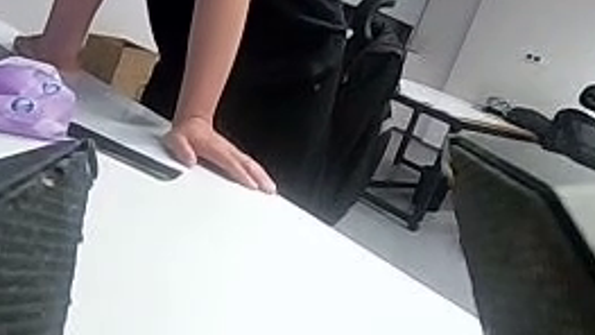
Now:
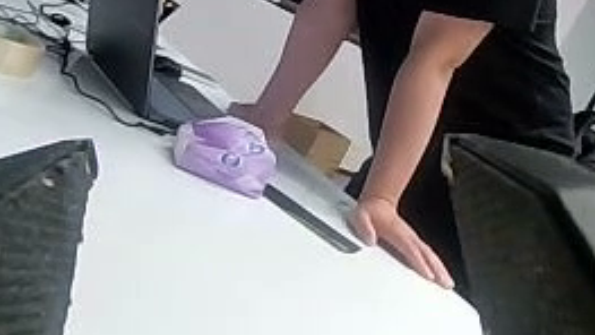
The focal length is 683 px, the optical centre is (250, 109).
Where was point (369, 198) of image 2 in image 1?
[185, 118]
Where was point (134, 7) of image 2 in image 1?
out of view
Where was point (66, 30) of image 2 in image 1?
out of view
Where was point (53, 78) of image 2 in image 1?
out of view
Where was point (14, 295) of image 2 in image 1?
on the gripper
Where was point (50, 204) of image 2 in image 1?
on the gripper
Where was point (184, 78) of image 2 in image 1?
out of view
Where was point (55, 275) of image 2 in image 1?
on the gripper
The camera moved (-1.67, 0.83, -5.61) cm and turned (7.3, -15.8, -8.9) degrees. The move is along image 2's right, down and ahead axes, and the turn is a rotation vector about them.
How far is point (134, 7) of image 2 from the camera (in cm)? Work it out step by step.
In image 1: out of view, so can't triangulate
Depth by eye ≈ 102.8 cm
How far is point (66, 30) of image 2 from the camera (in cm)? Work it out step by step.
In image 1: out of view, so can't triangulate
Depth by eye ≈ 130.0 cm
